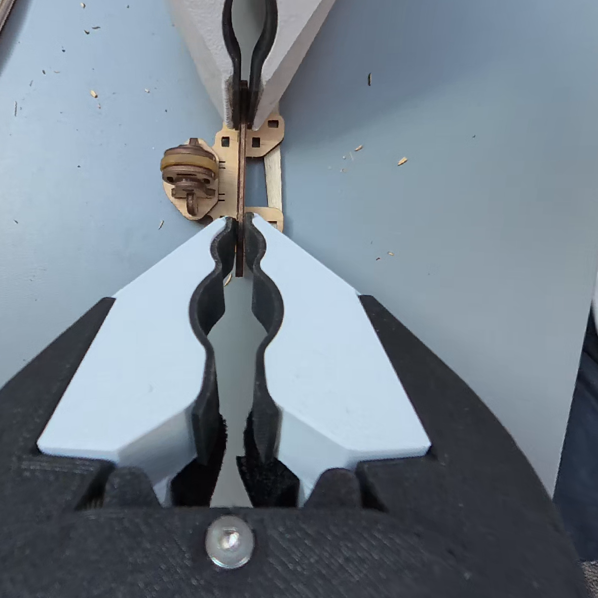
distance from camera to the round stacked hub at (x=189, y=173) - 0.132 meters.
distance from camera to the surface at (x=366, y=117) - 0.169 meters.
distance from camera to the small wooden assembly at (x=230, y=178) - 0.156 meters.
